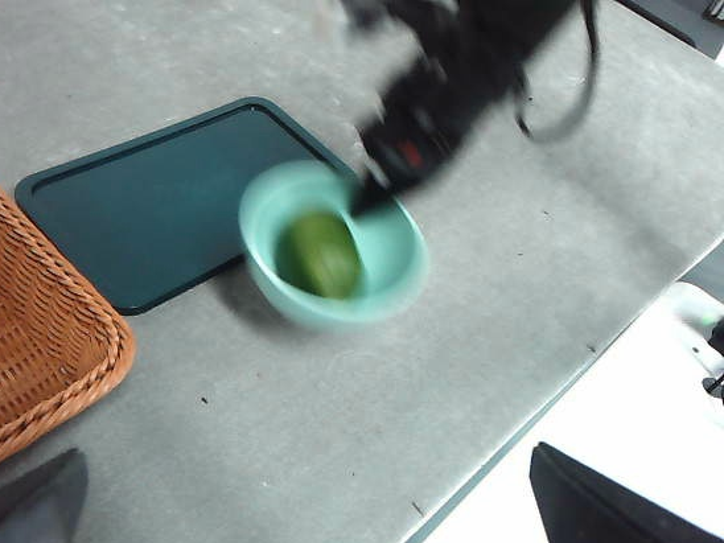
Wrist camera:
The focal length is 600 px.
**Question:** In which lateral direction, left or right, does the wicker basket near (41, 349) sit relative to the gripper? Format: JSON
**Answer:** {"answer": "left"}

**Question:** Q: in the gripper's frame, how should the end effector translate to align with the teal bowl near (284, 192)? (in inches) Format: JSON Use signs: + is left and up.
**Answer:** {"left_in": 0.8, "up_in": 0.2}

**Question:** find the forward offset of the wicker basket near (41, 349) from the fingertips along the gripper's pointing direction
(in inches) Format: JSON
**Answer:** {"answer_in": 10.4}

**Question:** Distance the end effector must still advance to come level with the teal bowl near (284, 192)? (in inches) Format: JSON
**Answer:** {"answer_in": 13.0}

